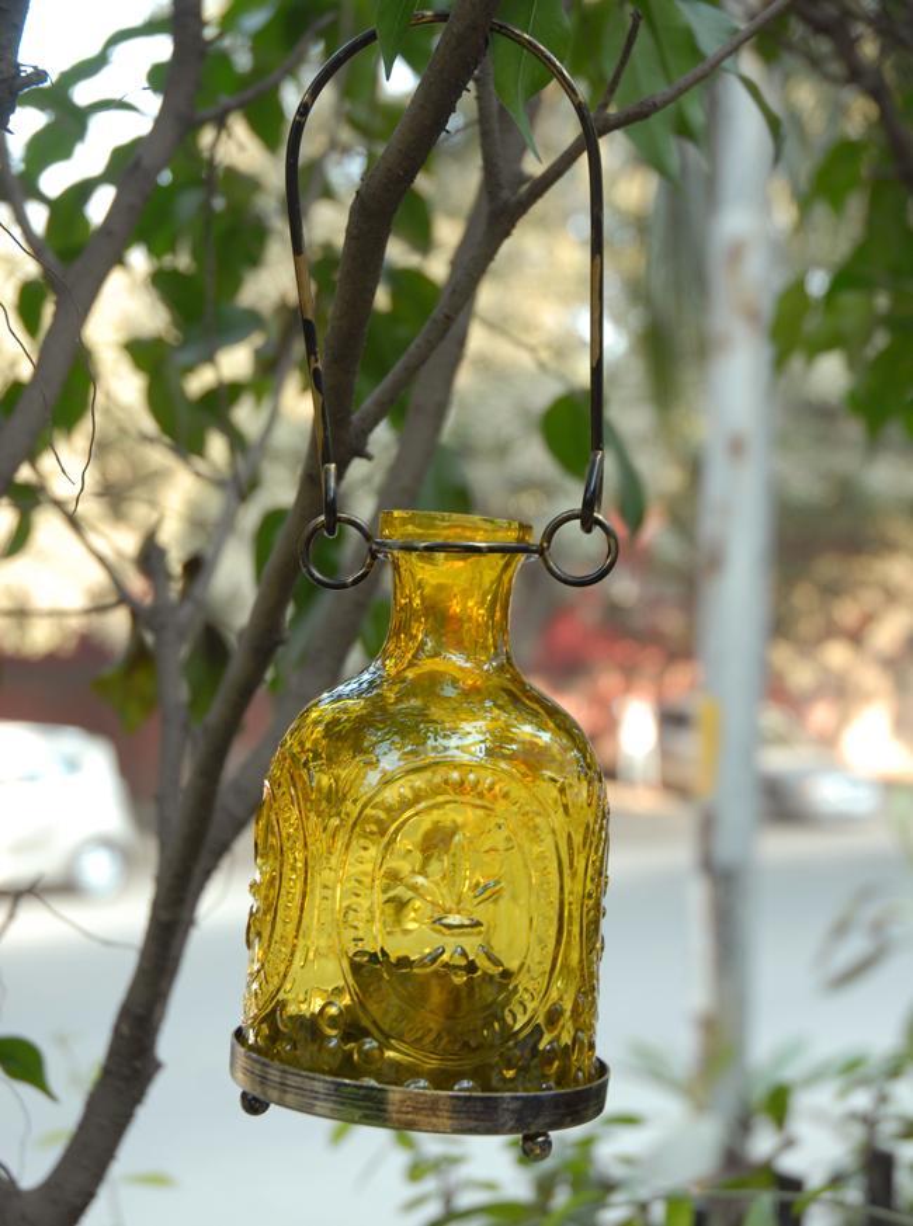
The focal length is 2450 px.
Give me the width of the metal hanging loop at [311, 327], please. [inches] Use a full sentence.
The span of the metal hanging loop at [311, 327] from edge to edge is 3.2 in.
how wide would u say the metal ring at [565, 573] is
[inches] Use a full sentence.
Side to side, the width of the metal ring at [565, 573] is about 0.9 in.
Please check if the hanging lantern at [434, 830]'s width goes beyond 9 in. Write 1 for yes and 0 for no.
0
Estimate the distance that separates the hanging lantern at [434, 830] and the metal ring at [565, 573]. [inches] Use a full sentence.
Taking depth into account, the hanging lantern at [434, 830] and the metal ring at [565, 573] are 3.2 in apart.
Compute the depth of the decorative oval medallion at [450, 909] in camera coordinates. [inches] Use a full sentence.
Along the camera's viewing axis, the decorative oval medallion at [450, 909] is 26.1 in out.
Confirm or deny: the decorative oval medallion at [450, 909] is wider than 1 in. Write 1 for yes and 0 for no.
1
